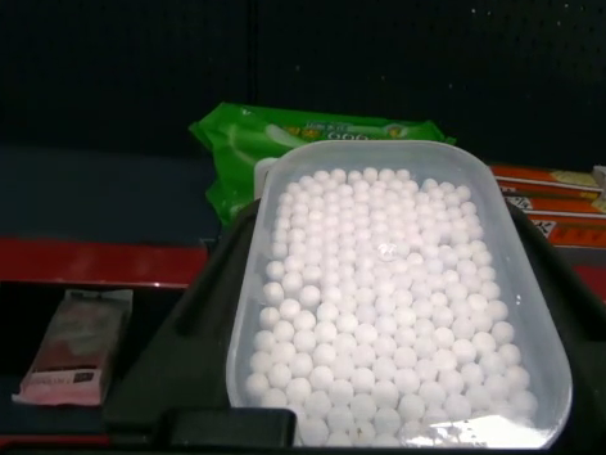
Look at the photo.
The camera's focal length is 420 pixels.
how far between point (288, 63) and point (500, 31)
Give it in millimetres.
295

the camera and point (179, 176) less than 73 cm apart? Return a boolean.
true

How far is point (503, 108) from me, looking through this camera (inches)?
24.5

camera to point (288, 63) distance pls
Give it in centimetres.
59.3

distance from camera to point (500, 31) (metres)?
0.557

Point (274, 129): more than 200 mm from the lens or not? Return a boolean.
true

